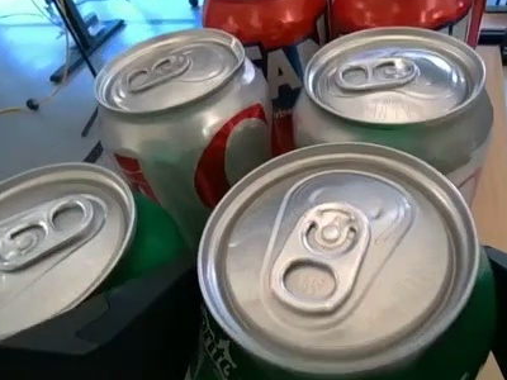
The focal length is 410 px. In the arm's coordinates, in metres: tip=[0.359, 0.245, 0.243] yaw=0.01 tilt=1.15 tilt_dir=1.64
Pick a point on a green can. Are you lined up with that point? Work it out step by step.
Green can: at (347, 276)
Going straight down, the gripper lands at: (325, 268)
Error right in the image ≈ 0.005 m
Error up in the image ≈ -0.024 m
Image right, in the arm's axes = (cos(yaw), sin(yaw)) = (cos(0.01), sin(0.01)) = (1.000, 0.010)
Image up, in the arm's axes = (-sin(yaw), cos(yaw)) = (-0.010, 1.000)
Move = error right × image right + error up × image up = 0.005 × (1.000, 0.010) + (-0.024) × (-0.010, 1.000) = (0.005, -0.024) m
Target = tip + move = (0.359, 0.245) + (0.005, -0.024) = (0.364, 0.221) m
Distance to move = √(0.005² + (-0.024)²) = 0.025 m
Lined up (within 0.02 m)? 0.025 ≥ 0.02, so no
